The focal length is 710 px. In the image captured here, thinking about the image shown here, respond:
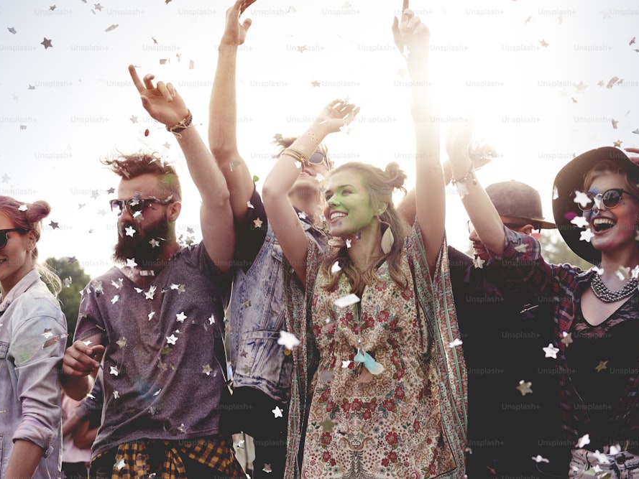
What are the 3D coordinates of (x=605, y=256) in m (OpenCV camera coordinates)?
(1.46, 0.08, 3.63)

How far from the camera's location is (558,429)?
3489mm

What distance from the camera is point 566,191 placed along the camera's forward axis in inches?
152

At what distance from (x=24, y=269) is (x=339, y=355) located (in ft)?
6.95

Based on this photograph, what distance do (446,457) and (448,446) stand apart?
51 millimetres

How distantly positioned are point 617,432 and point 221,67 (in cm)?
258

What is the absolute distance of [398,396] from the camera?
126 inches

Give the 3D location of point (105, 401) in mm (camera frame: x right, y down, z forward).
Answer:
(-1121, 850, 3680)

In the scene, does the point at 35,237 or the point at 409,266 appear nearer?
the point at 409,266

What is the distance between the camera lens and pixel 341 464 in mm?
3129

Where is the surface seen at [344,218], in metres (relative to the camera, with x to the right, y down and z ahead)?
(0.13, -0.10, 3.53)

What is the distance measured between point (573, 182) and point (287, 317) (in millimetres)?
1722

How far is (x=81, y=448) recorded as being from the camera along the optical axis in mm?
5492

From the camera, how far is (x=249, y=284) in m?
3.67

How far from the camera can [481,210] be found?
11.1 feet

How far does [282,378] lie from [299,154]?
1.12 metres

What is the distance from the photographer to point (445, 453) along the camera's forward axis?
3182 millimetres

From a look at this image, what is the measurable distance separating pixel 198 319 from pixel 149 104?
3.62 ft

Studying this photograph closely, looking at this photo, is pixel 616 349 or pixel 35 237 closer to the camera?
pixel 616 349

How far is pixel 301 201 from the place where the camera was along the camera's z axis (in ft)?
13.8

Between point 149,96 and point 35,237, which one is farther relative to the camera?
point 35,237
